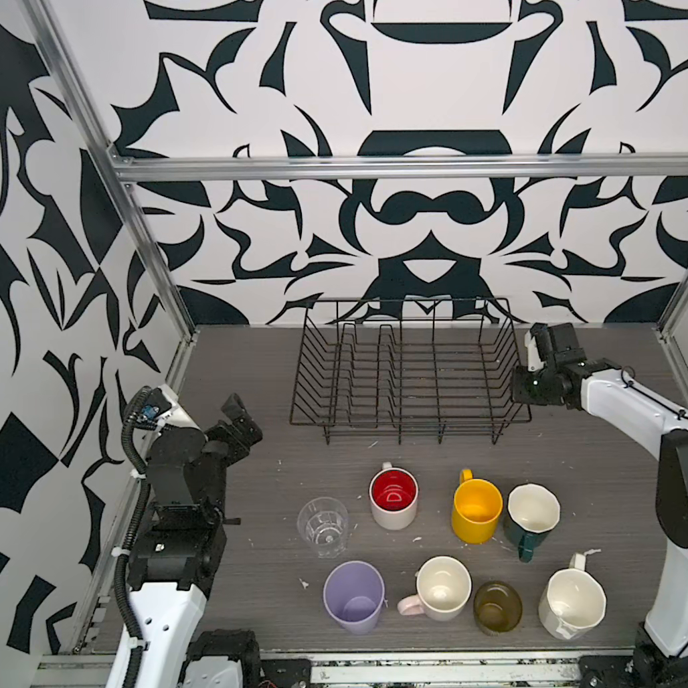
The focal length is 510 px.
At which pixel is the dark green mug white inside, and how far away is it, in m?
(535, 508), 0.854 m
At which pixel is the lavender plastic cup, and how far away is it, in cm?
(353, 595), 83.6 cm
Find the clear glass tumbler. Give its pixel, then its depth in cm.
(322, 525), 91.0 cm
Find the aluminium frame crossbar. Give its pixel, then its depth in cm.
(121, 168), 94.8 cm
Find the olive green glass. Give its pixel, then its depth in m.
(497, 607), 0.823 m
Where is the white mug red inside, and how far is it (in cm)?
(393, 492), 93.7 cm
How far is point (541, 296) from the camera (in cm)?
122.3
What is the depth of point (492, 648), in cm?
78.3
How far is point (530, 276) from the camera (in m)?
1.170
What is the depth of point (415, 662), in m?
0.786
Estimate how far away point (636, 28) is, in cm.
79.5
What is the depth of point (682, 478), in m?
0.522
